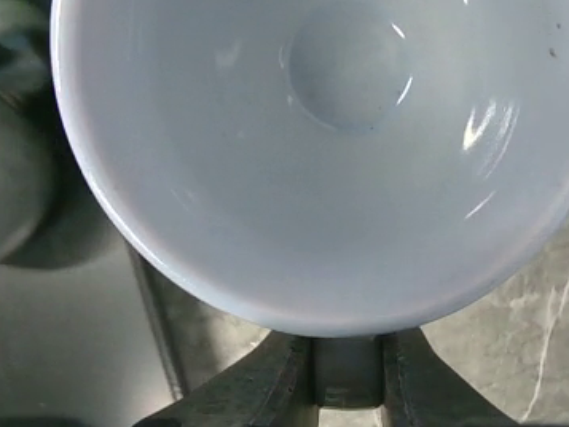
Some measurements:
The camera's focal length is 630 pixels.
The photo places the surface at x=187, y=319 at a depth of 29.2 centimeters.
The scene depth at the pale footed mug at x=330, y=96 is 14.2 centimeters.
The camera sees the surface at x=284, y=250 at a depth of 11.8 centimeters.
From the viewpoint of this photo, the surface at x=222, y=329 is 28.9 centimeters away.
As far as I can tell, the surface at x=364, y=203 is 12.6 centimeters from the camera.
A string stretched from the pale footed mug at x=330, y=96 to the surface at x=222, y=329 would measure 17.1 centimeters.
From the viewpoint of this photo, the surface at x=40, y=241 is 30.5 centimeters away.
